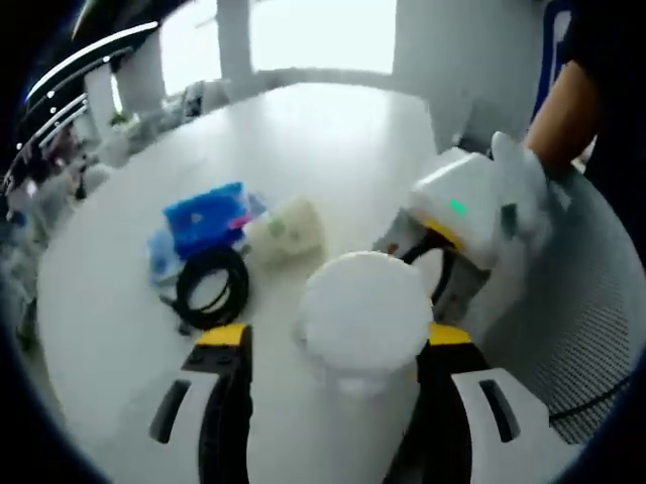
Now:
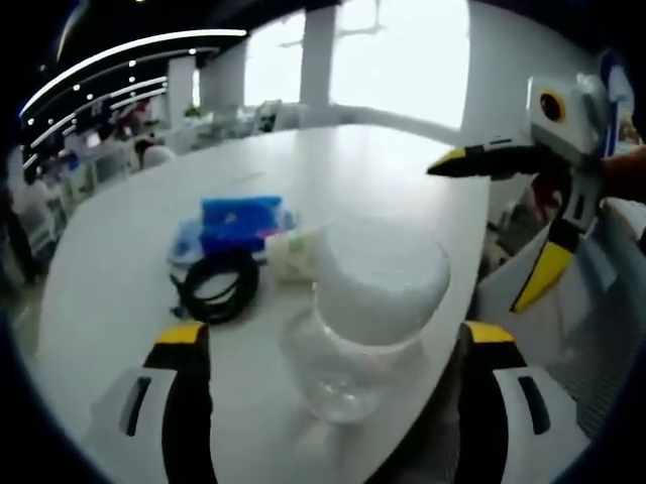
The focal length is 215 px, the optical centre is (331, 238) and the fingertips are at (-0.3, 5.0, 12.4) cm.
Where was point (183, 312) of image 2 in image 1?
[188, 328]
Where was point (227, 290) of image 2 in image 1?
[223, 292]
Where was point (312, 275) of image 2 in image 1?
[300, 251]
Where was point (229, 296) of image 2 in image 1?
[227, 297]
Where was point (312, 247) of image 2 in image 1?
[292, 224]
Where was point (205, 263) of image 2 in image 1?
[188, 271]
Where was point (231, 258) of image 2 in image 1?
[212, 258]
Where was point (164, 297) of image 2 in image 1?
[160, 320]
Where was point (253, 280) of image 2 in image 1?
[243, 273]
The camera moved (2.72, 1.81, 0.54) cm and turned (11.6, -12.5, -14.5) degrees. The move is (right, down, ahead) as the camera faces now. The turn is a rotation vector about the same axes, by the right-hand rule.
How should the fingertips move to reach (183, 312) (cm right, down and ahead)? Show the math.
Match in image 1: (188, 328)
Lens distortion: noticeable, but triangulation still works here
Corrected for the turn = (188, 328) rotated by (-11.6, 12.5, 14.5) degrees = (217, 335)
Parallax in x = 217 - 183 = 34 px
Pixels from centre = 217 - 331 = -114 px
Depth = (focal length × move right - pixels from centre × move ahead) / parallax = (215 × 2.72 - (-114) × 0.54) / 34 = (584.8 - (-61.56)) / 34 = 646.36 / 34 = 19.0 cm
Right of the camera ≈ -16.8 cm
Down from the camera ≈ 8.4 cm
From the fingertips = (right, down, depth) - fingertips = (-16.8, 8.4, 19.0) - (-0.3, 5.0, 12.4) = (-16.5, 3.4, 6.6) cm
Would the fingertips close on that exact spot? no
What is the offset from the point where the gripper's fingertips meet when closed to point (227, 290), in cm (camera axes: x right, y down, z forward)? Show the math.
Match in image 1: (223, 292)
Lens distortion: noticeable, but triangulation still works here
Corrected for the turn = (223, 292) rotated by (-11.6, 12.5, 14.5) degrees = (257, 311)
Parallax in x = 257 - 227 = 30 px
Pixels from centre = 257 - 331 = -74 px
Depth = (focal length × move right - pixels from centre × move ahead) / parallax = (215 × 2.72 - (-74) × 0.54) / 30 = (584.8 - (-39.96)) / 30 = 624.76 / 30 = 20.8 cm
Right of the camera ≈ -11.3 cm
Down from the camera ≈ 5.7 cm
From the fingertips = (right, down, depth) - fingertips = (-11.3, 5.7, 20.8) - (-0.3, 5.0, 12.4) = (-11.0, 0.7, 8.4) cm
Would the fingertips close on that exact spot? no
